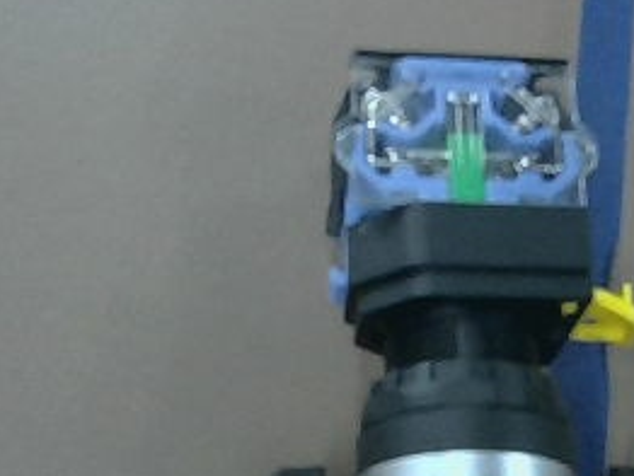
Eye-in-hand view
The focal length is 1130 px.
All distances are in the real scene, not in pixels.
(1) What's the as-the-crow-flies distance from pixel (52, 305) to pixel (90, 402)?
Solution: The real-world distance between pixel (52, 305) and pixel (90, 402) is approximately 17 mm.
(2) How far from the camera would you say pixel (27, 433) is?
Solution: Seen from the camera, pixel (27, 433) lies at a depth of 169 mm.
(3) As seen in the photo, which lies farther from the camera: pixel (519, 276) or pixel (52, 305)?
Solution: Checking pixel (519, 276) against pixel (52, 305), the farther from the camera turns out to be pixel (52, 305).
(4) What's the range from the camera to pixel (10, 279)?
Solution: Relative to the camera, pixel (10, 279) sits at a depth of 178 mm.
